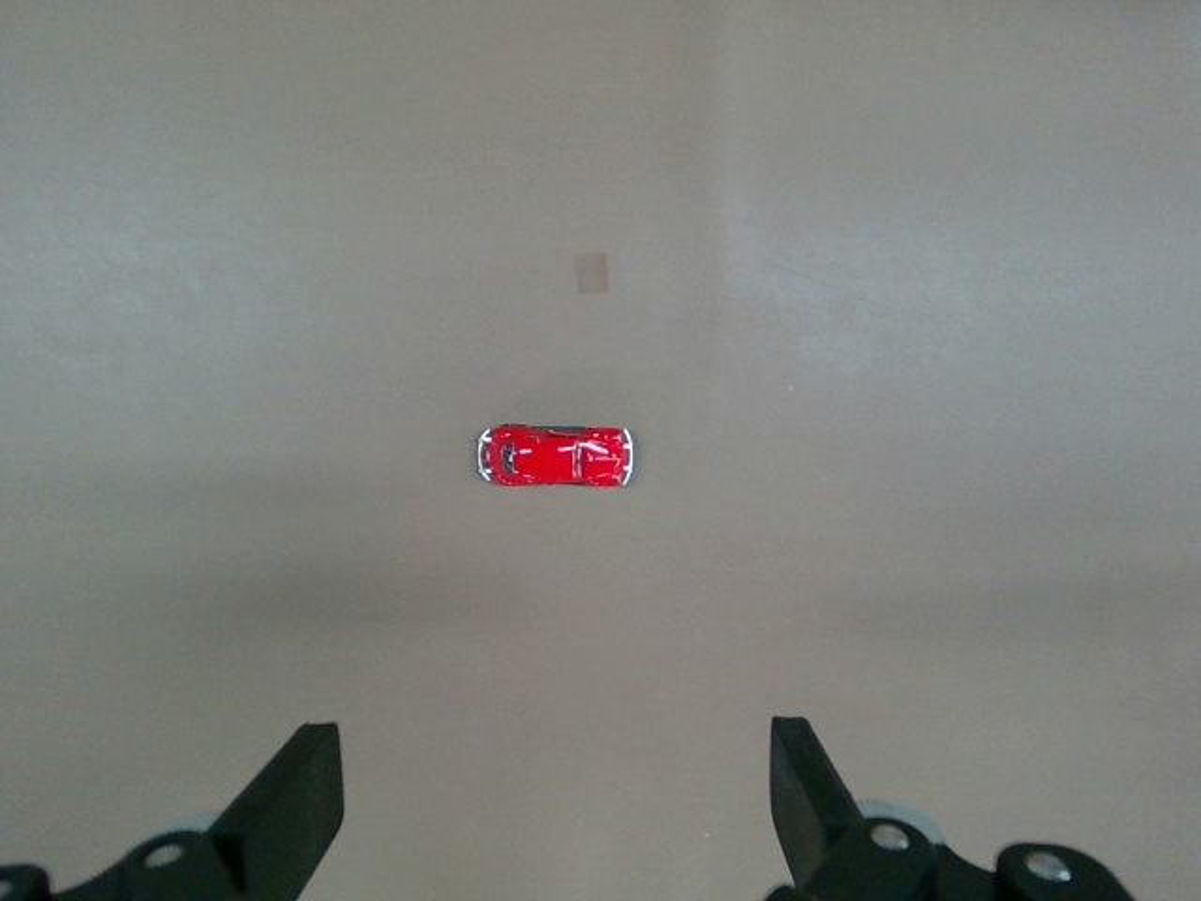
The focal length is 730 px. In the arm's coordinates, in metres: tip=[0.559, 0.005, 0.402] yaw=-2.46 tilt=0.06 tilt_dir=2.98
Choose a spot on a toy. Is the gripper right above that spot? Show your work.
Toy: at (554, 457)
Spot straight below the gripper: (572, 475)
Gap right in the image ≈ -0.013 m
Gap up in the image ≈ 0.014 m
Image right, in the arm's axes = (cos(yaw), sin(yaw)) = (cos(-2.46), sin(-2.46)) = (-0.777, -0.630)
Image up, in the arm's axes = (-sin(yaw), cos(yaw)) = (0.630, -0.777)
Move = gap right × image right + gap up × image up = -0.013 × (-0.777, -0.630) + 0.014 × (0.630, -0.777) = (0.019, -0.003) m
New position = tip + move = (0.559, 0.005) + (0.019, -0.003) = (0.578, 0.002) m
Distance to move = √(0.019² + (-0.003)²) = 0.019 m
Lined up (within 0.02 m)? 0.019 < 0.02, so yes
